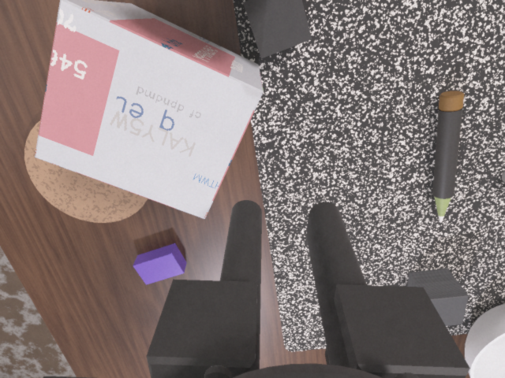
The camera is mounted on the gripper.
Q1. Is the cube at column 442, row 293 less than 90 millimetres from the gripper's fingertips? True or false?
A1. False

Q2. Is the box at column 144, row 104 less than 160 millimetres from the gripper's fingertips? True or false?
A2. True

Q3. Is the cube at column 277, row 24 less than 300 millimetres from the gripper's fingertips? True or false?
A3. True

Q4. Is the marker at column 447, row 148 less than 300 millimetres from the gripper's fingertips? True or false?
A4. True

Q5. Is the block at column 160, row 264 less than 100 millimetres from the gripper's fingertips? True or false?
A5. False

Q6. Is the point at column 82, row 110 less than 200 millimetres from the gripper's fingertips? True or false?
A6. True

